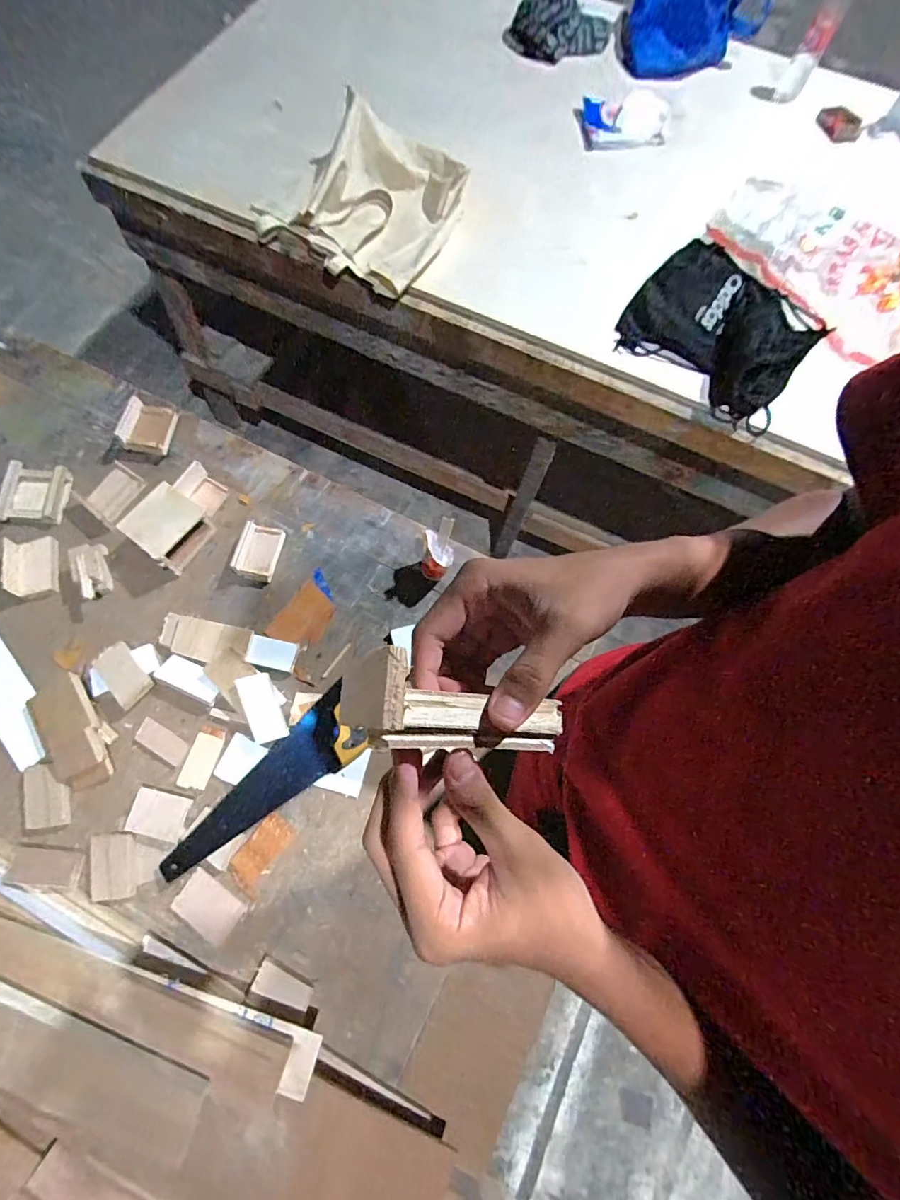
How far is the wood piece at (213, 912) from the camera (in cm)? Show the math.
Edges: (183, 885), (234, 929)
True size ≈ 8.9 cm
Size in the image = √((234 − 183)² + (929 − 885)²) = 67 px
Focal length ≈ 480 px
Distance from the camera = focal length × true size ÷ size in the image = 480 × 8.9 ÷ 67 = 63.8 cm
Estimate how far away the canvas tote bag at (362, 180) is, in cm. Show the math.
Edges: (361, 95), (261, 241)
True size ≈ 35.9 cm
Size in the image = √((361 − 261)² + (241 − 95)²) = 177 px
Distance from the camera = focal length × true size ÷ size in the image = 480 × 35.9 ÷ 177 = 97.4 cm
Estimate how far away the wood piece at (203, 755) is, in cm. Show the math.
Edges: (215, 726), (187, 791)
True size ≈ 10.2 cm
Size in the image = √((215 − 187)² + (791 − 726)²) = 71 px
Distance from the camera = focal length × true size ÷ size in the image = 480 × 10.2 ÷ 71 = 69.0 cm
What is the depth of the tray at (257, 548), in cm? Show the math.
Edges: (266, 526), (247, 580)
True size ≈ 9.1 cm
Size in the image = √((266 − 247)² + (580 − 526)²) = 57 px
Distance from the camera = focal length × true size ÷ size in the image = 480 × 9.1 ÷ 57 = 76.6 cm
